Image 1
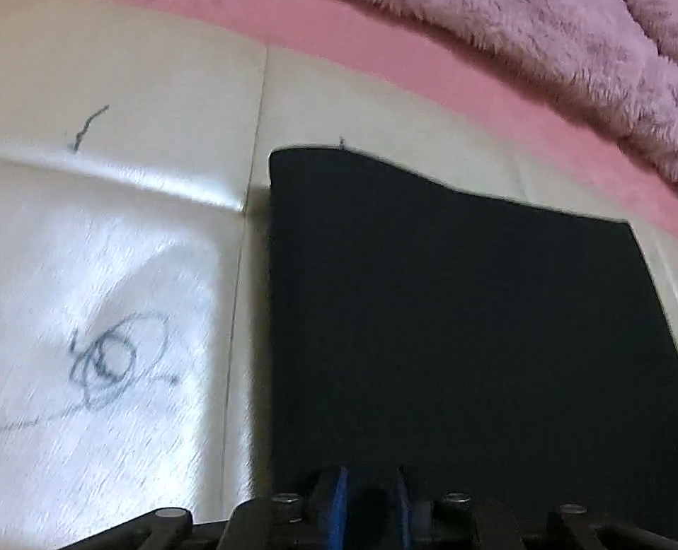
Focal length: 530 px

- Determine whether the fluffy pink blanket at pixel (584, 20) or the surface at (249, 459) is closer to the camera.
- The surface at (249, 459) is nearer.
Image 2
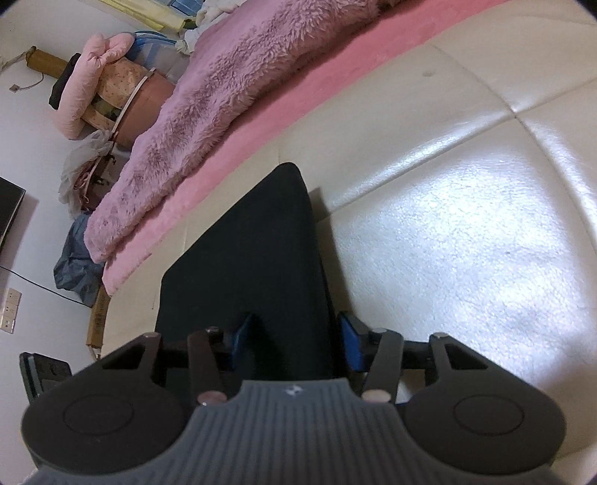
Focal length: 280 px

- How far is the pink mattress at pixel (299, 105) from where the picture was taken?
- Somewhere near 0.297 m.
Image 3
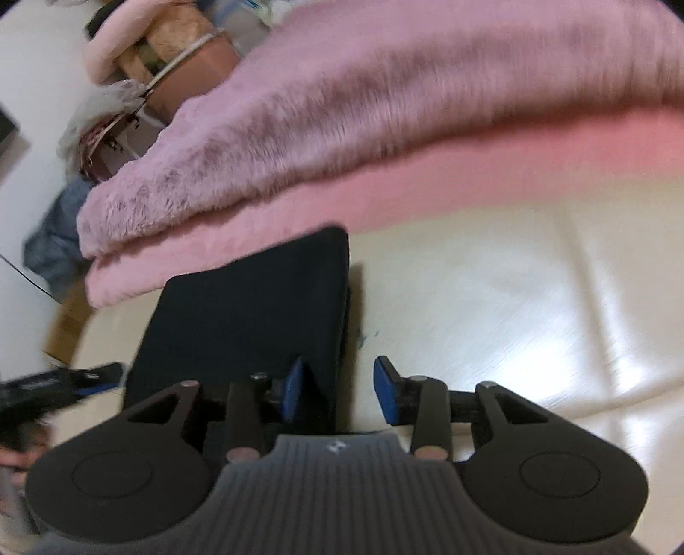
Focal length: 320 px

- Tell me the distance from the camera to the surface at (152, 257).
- It's roughly 0.411 m from the lens.
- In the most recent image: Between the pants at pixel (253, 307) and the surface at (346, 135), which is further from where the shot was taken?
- The surface at (346, 135), I'd say.
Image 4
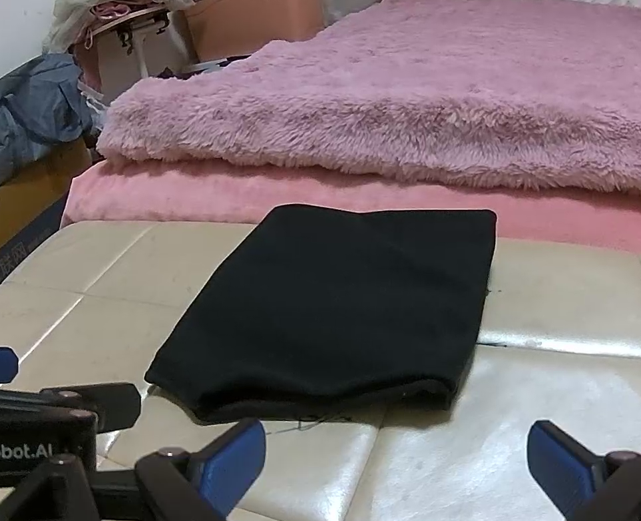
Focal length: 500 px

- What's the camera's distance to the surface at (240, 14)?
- 1.848 m from the camera.
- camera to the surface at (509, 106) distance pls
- Its depth is about 0.506 m.
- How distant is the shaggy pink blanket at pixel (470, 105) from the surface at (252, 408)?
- Just about 0.393 m.
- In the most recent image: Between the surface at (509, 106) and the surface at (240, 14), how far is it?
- Somewhere around 1.673 m.
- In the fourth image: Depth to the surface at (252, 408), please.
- Estimated at 0.341 m.
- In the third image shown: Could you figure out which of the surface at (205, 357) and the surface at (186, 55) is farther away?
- The more distant is the surface at (186, 55).
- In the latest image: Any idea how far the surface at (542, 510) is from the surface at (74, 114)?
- The distance is about 1.517 m.
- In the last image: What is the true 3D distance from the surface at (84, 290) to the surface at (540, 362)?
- I get 0.497 m.
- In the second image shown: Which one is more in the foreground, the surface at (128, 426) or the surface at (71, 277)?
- The surface at (128, 426) is closer.
